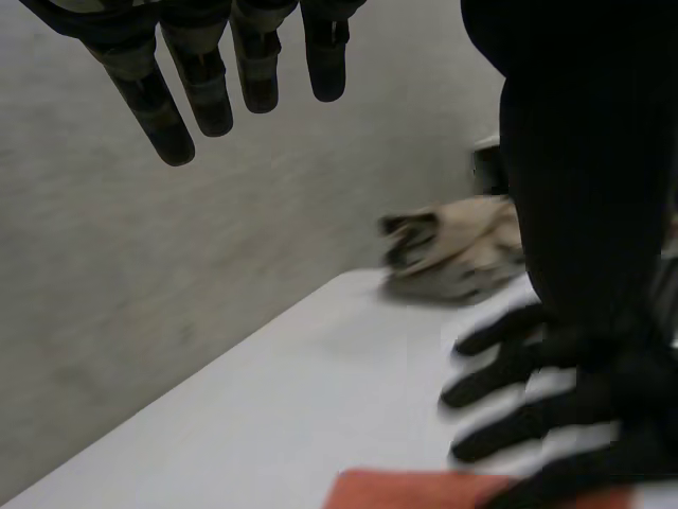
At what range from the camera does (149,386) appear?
26.66 inches

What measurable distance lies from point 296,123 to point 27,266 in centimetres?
59.0

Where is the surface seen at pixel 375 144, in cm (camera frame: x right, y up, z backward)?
(10.0, 31.7, -116.5)

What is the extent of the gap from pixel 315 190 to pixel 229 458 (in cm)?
64.4

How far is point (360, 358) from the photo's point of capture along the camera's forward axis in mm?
586

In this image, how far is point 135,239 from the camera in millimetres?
672

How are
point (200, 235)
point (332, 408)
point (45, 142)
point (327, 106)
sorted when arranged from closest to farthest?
point (332, 408) < point (45, 142) < point (200, 235) < point (327, 106)

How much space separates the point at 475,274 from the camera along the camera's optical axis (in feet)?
2.046

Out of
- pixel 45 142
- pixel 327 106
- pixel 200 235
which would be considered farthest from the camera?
pixel 327 106

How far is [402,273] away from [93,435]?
53.1 cm

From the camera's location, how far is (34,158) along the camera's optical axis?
57.5cm

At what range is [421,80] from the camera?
1.370 m

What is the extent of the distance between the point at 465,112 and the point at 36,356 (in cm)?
158.8

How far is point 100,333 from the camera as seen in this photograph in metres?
0.626

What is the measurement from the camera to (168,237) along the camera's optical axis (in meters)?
0.714

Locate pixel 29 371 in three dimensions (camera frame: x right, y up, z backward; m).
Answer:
(-0.421, -0.154, -0.558)

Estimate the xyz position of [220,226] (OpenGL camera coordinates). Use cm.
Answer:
(-22.6, 6.0, -79.1)

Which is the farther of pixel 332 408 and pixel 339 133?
pixel 339 133

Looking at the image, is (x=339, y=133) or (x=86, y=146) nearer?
(x=86, y=146)

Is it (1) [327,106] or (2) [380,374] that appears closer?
(2) [380,374]

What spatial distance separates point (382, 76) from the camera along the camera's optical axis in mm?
1198

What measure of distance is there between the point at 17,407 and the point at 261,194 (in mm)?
528

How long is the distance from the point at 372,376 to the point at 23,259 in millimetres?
496
